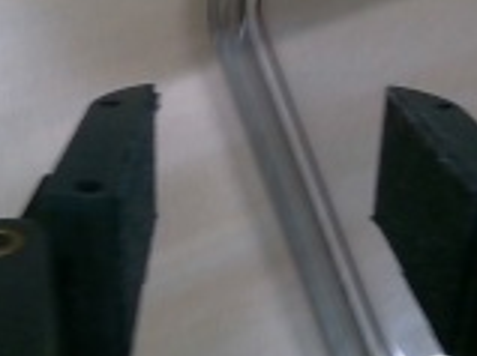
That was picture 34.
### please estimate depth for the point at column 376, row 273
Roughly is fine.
About 6 inches.

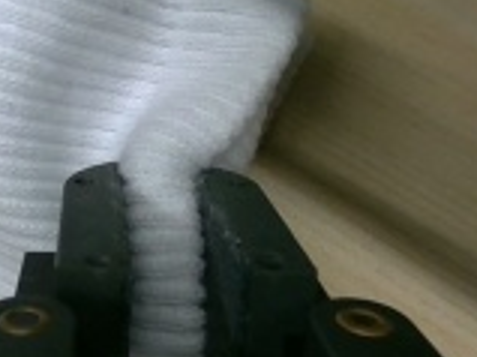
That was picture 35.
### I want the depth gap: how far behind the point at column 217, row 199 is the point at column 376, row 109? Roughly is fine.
2 inches, approximately.

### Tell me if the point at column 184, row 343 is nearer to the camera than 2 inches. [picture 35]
No

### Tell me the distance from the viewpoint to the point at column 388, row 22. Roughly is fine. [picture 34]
Depth: 7 inches.

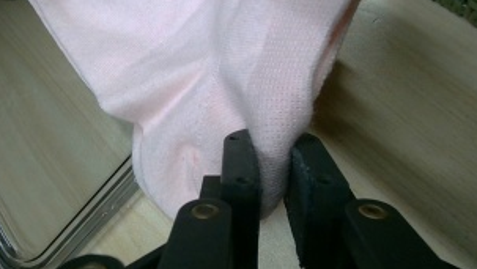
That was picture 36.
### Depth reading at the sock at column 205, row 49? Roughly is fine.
4 inches, roughly.

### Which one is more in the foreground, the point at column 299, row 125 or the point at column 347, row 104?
The point at column 299, row 125, it seems.

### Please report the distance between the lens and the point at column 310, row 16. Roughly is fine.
Estimated at 3 inches.

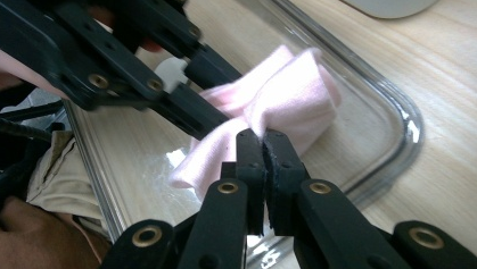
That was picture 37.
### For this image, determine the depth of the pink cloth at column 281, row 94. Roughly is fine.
Roughly 4 inches from the viewpoint.

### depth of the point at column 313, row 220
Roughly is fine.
Looks like 2 inches.

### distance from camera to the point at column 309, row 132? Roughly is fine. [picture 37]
Depth: 5 inches.

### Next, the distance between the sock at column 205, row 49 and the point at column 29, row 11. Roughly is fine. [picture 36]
About 5 inches, straight-line.

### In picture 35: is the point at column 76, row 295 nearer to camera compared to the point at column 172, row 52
Yes

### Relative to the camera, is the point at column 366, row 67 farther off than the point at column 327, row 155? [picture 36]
Yes

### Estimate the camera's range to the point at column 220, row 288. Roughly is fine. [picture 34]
Depth: 6 inches.

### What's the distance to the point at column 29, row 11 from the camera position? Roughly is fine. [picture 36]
Maybe 7 inches.

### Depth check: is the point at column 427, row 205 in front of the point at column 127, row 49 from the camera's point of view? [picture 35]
No

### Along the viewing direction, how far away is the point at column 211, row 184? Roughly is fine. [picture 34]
Looks like 6 inches.

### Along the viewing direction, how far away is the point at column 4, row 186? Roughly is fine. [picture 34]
The depth is 6 inches.

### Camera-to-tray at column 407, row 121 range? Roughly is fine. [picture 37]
Maybe 5 inches.

